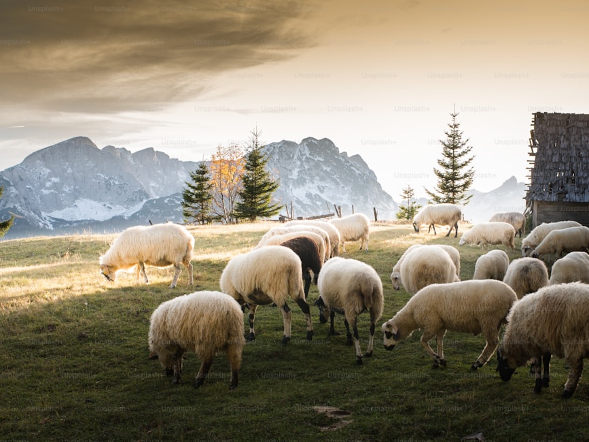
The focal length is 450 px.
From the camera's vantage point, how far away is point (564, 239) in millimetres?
16823

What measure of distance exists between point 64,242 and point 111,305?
13.5 meters

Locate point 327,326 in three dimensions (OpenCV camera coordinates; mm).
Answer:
(824, 2613, 11119)

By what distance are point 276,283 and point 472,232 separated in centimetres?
1539

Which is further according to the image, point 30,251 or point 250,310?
point 30,251

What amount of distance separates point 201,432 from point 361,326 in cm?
570

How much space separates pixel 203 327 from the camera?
24.4 ft

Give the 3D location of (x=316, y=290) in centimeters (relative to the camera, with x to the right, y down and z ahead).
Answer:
(69, 221, 1420)

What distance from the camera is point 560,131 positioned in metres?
25.2

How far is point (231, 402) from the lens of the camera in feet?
22.7

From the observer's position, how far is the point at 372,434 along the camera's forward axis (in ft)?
19.1

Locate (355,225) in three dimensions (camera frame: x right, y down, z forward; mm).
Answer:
(2861, 210, 20997)

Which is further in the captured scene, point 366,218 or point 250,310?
point 366,218

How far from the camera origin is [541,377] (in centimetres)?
665

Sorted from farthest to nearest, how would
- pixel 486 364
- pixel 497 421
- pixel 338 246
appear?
1. pixel 338 246
2. pixel 486 364
3. pixel 497 421

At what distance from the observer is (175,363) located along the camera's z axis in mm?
7847

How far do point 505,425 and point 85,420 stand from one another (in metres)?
5.67

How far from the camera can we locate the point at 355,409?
21.6ft

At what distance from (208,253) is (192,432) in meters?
13.8

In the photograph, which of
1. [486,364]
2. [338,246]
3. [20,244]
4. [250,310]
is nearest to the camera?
[486,364]

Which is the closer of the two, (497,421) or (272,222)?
(497,421)

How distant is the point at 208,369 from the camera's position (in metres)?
7.68

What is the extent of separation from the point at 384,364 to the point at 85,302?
802 cm
